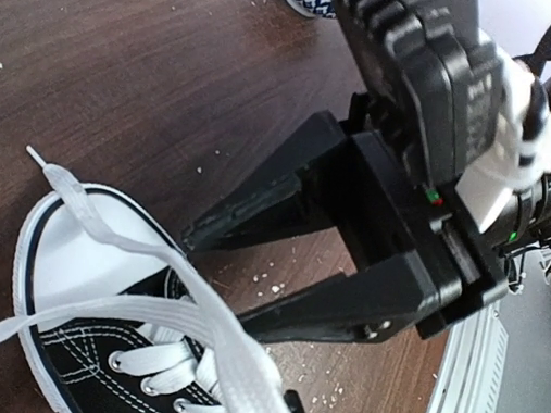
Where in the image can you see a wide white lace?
[228,359]

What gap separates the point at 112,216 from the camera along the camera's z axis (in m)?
0.15

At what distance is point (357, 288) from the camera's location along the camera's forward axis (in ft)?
0.36

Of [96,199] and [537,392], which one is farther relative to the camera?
[537,392]

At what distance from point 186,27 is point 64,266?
23.1cm

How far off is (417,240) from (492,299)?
0.107 feet

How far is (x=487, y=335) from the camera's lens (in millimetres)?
369

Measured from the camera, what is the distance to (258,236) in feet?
0.53

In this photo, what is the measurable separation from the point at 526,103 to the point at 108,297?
15.0cm

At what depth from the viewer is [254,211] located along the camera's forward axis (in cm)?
14.2

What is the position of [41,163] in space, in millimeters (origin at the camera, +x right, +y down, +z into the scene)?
(-128, -24, 172)

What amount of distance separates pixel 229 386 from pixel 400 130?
76 mm

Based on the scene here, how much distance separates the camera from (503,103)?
0.07 m

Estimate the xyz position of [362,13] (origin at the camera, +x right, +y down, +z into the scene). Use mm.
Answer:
(16, -36, 61)

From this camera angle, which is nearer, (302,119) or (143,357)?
(143,357)

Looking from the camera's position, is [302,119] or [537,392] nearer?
[302,119]

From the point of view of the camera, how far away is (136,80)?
23.1 centimetres

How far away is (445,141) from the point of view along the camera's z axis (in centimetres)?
7.2
